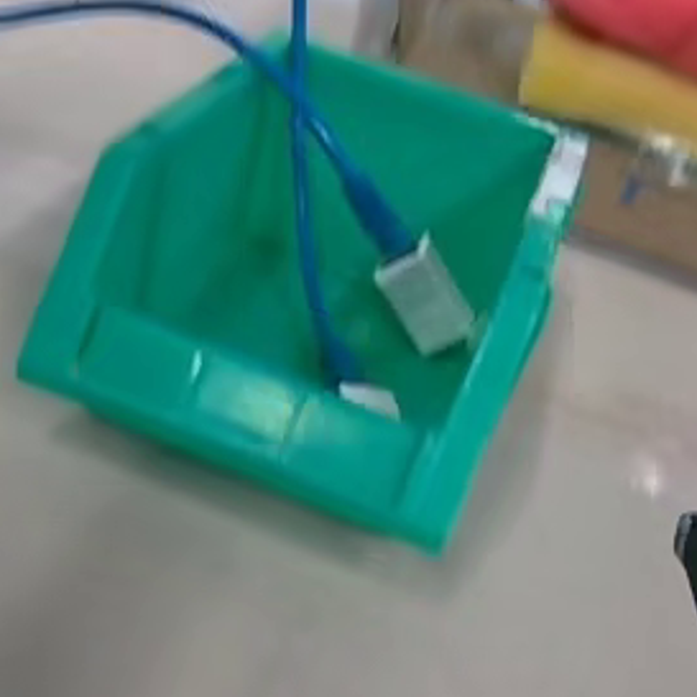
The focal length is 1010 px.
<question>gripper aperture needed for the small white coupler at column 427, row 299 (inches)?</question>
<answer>It measures about 0.8 inches.</answer>
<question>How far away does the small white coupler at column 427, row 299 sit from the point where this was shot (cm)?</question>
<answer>Roughly 32.3 centimetres from the viewpoint.</answer>
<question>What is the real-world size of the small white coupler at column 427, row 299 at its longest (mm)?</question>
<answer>Probably 34 millimetres.</answer>
